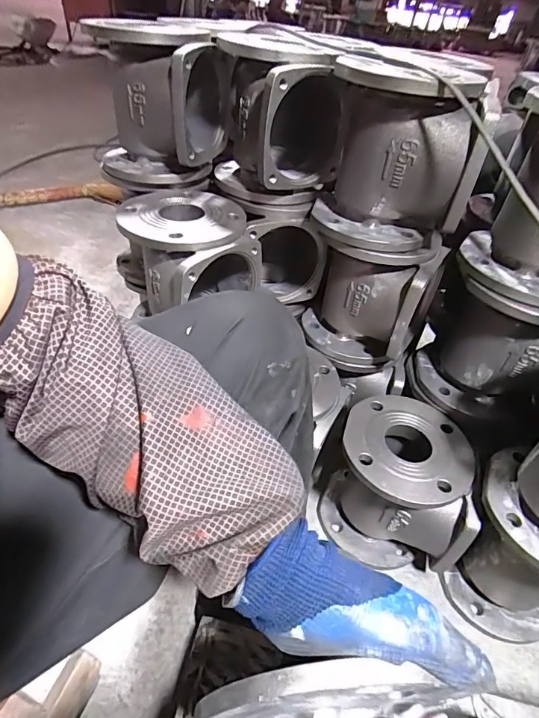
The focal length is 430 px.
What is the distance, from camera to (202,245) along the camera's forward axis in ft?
1.829

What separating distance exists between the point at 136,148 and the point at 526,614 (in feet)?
2.933

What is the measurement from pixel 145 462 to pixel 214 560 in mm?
63

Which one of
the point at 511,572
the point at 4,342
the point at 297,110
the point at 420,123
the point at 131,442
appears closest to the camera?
the point at 4,342

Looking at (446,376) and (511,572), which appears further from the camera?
(446,376)

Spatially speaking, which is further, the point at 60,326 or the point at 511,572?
the point at 511,572

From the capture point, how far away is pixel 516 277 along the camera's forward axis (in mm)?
520

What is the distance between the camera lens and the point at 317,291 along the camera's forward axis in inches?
29.60

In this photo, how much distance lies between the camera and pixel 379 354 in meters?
0.702

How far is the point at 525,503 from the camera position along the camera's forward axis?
1.680ft

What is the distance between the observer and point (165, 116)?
61.8 centimetres

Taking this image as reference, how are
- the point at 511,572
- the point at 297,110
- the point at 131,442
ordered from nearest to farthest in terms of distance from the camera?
1. the point at 131,442
2. the point at 511,572
3. the point at 297,110

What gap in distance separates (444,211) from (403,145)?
0.096 m

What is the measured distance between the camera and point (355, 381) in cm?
75.1

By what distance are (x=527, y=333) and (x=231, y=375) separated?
42.8 centimetres

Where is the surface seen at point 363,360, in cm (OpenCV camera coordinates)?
(15.1, 0.3, 69.6)

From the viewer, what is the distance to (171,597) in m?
0.601

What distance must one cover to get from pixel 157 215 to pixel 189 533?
18.53 inches

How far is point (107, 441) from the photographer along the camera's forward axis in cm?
24.4

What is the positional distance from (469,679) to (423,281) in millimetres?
446

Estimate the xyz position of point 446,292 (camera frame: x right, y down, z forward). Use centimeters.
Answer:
(35.5, -13.4, 86.4)

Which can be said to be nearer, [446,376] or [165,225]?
[165,225]

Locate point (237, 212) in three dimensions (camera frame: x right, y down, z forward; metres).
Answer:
(-0.046, -0.214, 0.629)
